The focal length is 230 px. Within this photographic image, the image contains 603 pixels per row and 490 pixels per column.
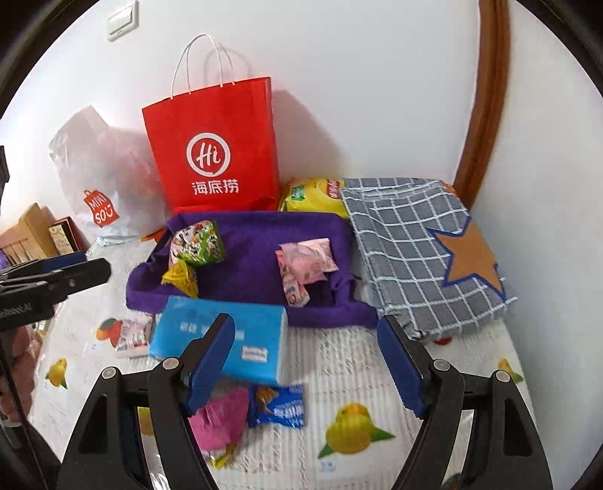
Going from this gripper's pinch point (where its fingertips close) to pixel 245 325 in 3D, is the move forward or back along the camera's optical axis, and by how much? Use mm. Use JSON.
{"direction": "forward", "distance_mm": 103}

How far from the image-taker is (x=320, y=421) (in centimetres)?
20.9

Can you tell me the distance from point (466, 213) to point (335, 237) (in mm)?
285

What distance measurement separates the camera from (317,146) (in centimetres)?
45.4

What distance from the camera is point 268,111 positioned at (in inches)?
11.75

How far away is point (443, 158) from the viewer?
46.4 centimetres

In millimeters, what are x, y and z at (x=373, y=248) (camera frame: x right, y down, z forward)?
(96, -11, 323)

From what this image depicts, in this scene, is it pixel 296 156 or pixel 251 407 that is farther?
pixel 296 156

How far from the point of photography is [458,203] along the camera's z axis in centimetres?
39.6

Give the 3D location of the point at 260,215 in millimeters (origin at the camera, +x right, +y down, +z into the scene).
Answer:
(-83, -76, 421)

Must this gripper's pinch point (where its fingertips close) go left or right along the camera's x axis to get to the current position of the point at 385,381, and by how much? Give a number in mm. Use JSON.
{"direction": "right", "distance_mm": 94}

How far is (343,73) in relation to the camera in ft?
1.113

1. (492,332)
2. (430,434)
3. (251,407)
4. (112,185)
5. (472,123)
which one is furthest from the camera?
(472,123)

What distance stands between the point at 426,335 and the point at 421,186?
317mm

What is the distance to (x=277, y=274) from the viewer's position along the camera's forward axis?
356 millimetres

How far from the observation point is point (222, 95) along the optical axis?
0.879ft

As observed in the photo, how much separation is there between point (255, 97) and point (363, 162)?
291 mm

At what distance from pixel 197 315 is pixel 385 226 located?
1.090 feet

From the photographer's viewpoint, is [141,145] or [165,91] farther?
[141,145]

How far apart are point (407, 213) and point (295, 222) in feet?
0.716

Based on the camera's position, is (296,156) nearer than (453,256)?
No

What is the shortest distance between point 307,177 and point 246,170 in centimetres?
16.8

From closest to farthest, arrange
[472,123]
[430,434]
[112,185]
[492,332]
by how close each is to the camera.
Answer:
1. [430,434]
2. [492,332]
3. [112,185]
4. [472,123]

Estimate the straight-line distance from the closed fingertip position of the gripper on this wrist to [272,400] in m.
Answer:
0.150

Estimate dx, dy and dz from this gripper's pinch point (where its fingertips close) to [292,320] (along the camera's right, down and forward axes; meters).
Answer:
(-0.018, 0.046, 0.158)

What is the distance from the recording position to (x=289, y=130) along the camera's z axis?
0.426 meters

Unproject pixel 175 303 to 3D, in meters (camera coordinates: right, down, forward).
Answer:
(-0.159, 0.058, 0.248)
